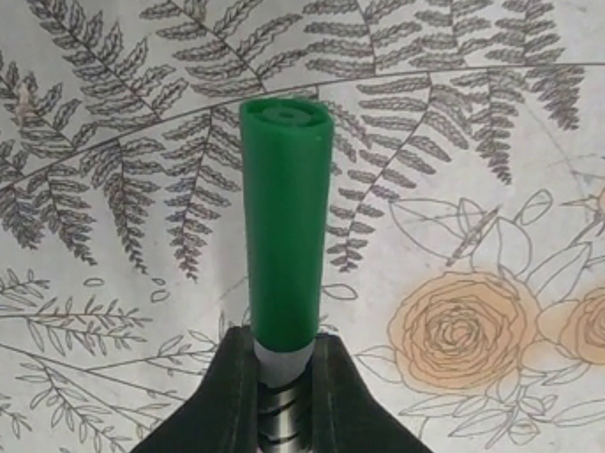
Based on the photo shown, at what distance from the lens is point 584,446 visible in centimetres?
22.2

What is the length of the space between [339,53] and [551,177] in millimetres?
60

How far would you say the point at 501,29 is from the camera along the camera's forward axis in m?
0.166

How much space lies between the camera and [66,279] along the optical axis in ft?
0.627

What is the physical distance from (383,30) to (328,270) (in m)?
0.061

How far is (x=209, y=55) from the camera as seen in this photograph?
16.6 cm

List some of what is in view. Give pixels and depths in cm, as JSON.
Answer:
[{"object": "green marker", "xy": [286, 215], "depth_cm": 9.9}]

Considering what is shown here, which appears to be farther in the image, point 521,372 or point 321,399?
point 521,372

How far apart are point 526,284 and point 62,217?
0.118 metres

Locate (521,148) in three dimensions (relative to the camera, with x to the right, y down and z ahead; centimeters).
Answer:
(5.1, -1.8, 17.8)

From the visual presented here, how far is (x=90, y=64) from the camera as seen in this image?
0.546ft

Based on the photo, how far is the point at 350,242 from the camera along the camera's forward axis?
189 millimetres

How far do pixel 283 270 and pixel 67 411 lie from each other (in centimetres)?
13.2

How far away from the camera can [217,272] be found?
19.2 centimetres

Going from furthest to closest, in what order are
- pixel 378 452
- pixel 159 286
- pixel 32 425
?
pixel 32 425 → pixel 159 286 → pixel 378 452

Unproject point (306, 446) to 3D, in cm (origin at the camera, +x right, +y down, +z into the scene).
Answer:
(0.1, 3.6, 12.3)

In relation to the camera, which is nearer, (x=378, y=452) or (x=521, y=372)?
(x=378, y=452)

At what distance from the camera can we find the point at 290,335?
11.6 centimetres
